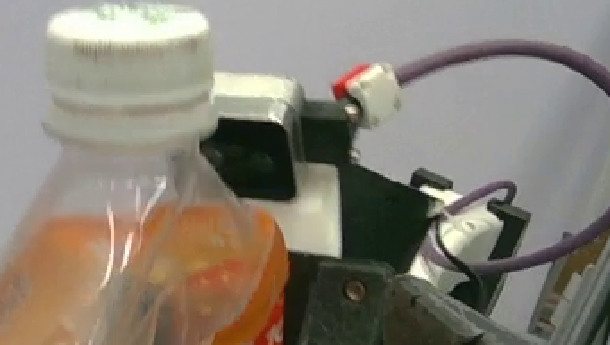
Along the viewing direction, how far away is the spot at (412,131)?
80.6 cm
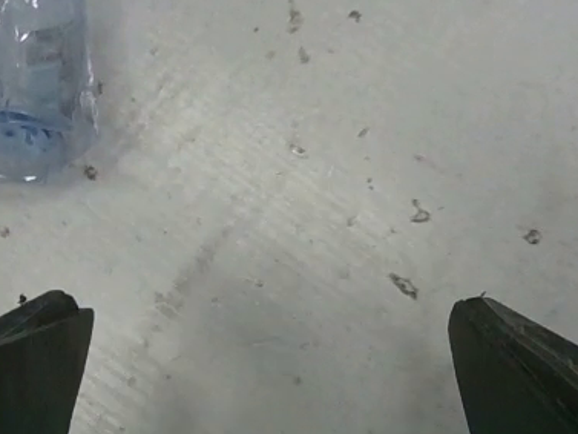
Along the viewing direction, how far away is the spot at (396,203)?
21.8 cm
